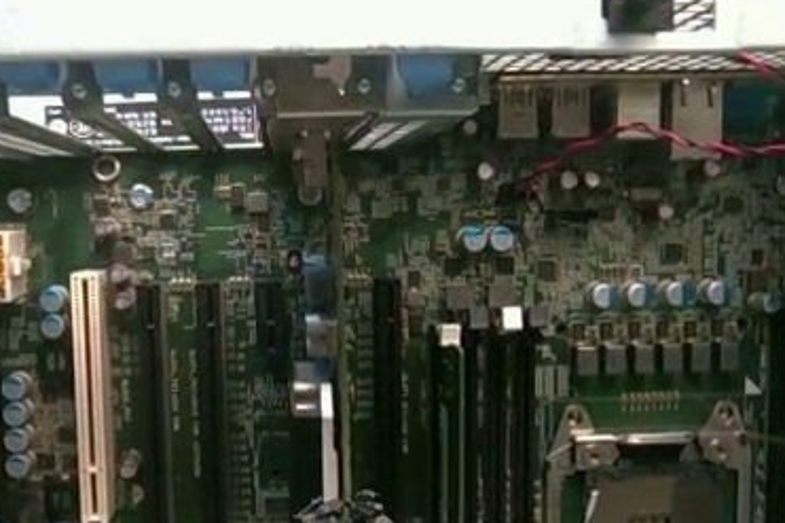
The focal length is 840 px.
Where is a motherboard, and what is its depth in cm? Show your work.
Location: (498, 333)
Opposite edges: (3, 369), (773, 369)
Apparent span = 773 − 3 = 770 px
True span ≈ 27.5 cm
Depth = focal length × true span ÷ apparent span = 840 × 27.5 ÷ 770 = 30.0 cm
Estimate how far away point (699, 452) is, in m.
0.299
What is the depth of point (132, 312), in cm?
28.8
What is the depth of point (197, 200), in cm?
28.9
